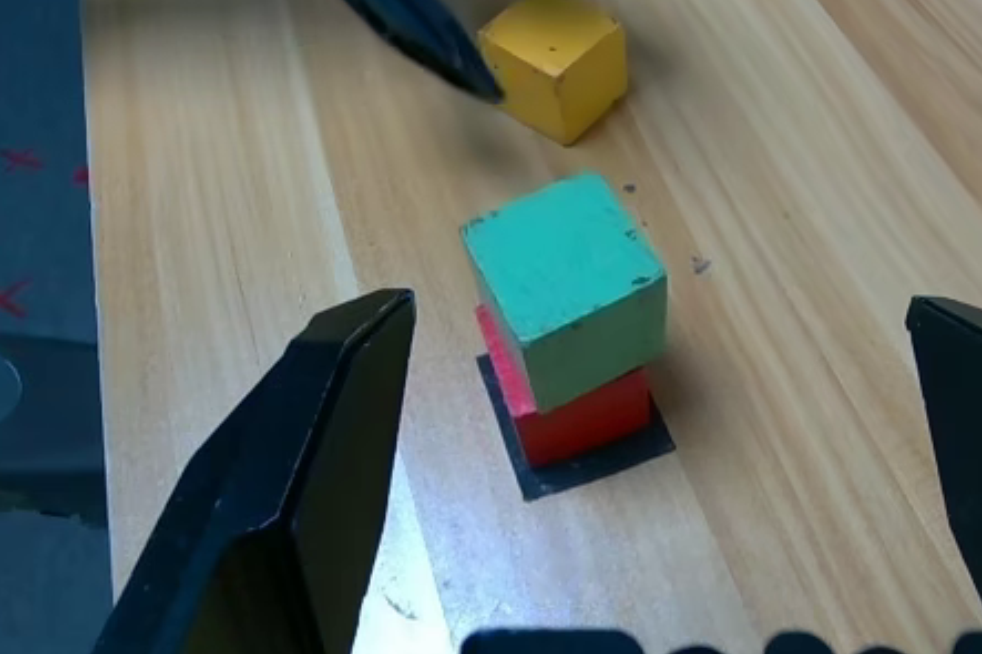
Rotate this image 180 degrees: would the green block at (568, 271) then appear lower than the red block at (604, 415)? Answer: Yes
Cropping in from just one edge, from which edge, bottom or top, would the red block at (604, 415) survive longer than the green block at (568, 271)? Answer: Top
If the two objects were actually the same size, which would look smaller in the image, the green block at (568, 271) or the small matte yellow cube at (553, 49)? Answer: The small matte yellow cube
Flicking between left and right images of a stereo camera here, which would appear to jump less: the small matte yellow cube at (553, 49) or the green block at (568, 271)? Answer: The small matte yellow cube
